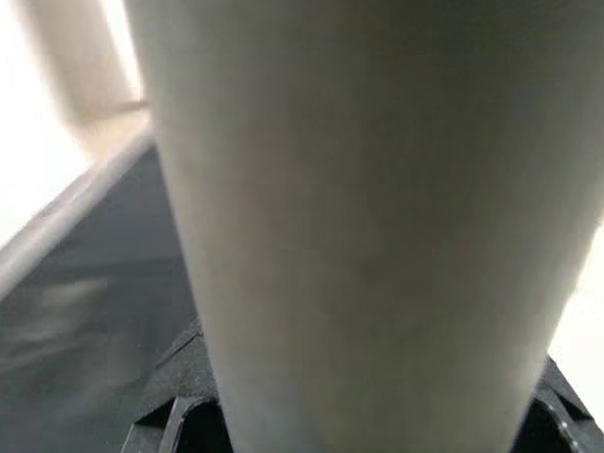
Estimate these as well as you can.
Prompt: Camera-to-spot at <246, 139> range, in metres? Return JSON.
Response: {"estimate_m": 0.040}

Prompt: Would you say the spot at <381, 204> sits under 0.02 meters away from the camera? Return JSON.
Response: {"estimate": false}

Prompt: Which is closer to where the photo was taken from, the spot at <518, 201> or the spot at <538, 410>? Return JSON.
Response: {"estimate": "spot at <518, 201>"}

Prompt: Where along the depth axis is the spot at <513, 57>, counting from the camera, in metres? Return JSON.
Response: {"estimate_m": 0.035}

